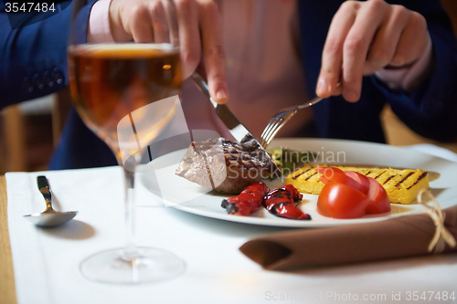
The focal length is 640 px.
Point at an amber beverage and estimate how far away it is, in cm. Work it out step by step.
Pixel: (123, 85)
Opposite edges: (70, 87), (180, 84)
Span in the image = sqrt((180 - 70)^2 + (87 - 84)^2) = 110 px
Physical span: about 6.5 cm
Distance from the camera = focal length * physical span / span in the image = 640 * 6.5 / 110 = 37.8 cm
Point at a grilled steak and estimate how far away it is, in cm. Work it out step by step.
Pixel: (225, 164)
Opposite edges: (179, 163), (275, 166)
Span in the image = sqrt((275 - 179)^2 + (166 - 163)^2) = 96 px
Physical span: about 8.0 cm
Distance from the camera = focal length * physical span / span in the image = 640 * 8.0 / 96 = 53.3 cm
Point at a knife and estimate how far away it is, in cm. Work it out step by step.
Pixel: (229, 118)
Opposite edges: (192, 74), (276, 171)
Span in the image = sqrt((276 - 192)^2 + (171 - 74)^2) = 128 px
Physical span: about 11.8 cm
Distance from the camera = focal length * physical span / span in the image = 640 * 11.8 / 128 = 59.0 cm
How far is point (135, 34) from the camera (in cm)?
37.8
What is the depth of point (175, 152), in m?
0.545
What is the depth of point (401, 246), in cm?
41.0
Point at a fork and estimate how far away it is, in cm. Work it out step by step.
Pixel: (281, 121)
Opposite edges: (259, 140), (320, 97)
Span in the image = sqrt((320 - 259)^2 + (140 - 97)^2) = 75 px
Physical span: about 7.3 cm
Distance from the camera = focal length * physical span / span in the image = 640 * 7.3 / 75 = 62.3 cm
